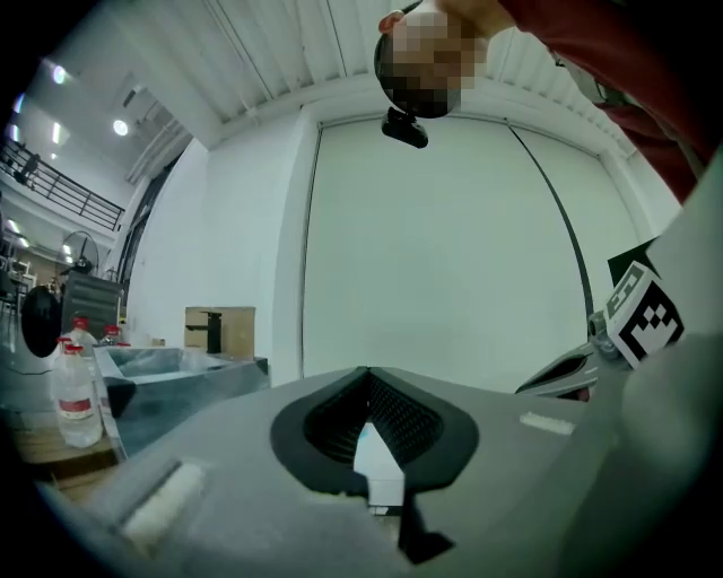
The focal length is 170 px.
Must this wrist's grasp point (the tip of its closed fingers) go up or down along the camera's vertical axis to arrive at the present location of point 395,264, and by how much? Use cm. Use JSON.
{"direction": "up", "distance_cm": 15.0}

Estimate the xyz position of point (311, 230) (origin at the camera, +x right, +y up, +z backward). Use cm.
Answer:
(-29.5, 30.5, -92.1)

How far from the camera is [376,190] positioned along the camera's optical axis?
3.008ft

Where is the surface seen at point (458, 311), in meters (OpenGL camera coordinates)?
(0.443, -0.124, -0.734)

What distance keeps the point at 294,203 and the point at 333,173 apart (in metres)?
0.39

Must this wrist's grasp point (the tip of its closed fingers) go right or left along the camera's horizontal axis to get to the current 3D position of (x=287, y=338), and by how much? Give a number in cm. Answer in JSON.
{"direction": "left", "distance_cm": 34.2}

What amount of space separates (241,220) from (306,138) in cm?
72.2

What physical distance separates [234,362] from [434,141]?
164.4cm

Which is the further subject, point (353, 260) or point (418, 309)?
point (353, 260)

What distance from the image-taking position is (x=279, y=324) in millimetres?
656

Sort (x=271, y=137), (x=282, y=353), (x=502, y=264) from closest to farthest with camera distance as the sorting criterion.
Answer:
(x=282, y=353) → (x=502, y=264) → (x=271, y=137)

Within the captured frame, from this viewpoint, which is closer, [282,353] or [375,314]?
[282,353]

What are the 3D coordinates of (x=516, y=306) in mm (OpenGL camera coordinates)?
(778, -112, -690)

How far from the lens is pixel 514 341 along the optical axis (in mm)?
663

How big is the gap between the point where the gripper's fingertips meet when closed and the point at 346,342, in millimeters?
707

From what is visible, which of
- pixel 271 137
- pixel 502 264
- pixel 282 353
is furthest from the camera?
pixel 271 137

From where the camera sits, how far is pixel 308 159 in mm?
957

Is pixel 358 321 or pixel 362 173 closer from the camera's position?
pixel 358 321

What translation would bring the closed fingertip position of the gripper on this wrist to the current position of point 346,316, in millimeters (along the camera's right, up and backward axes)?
(-89, -100, -689)

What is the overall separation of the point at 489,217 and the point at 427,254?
0.45m

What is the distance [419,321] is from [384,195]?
27.68 inches

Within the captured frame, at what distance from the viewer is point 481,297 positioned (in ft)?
2.39

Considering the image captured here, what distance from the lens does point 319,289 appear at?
0.84m

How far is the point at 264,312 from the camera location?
0.63 metres

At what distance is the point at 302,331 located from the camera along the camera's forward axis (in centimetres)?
81.0

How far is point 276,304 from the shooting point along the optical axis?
2.130 feet

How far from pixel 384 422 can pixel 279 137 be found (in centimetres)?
153.4
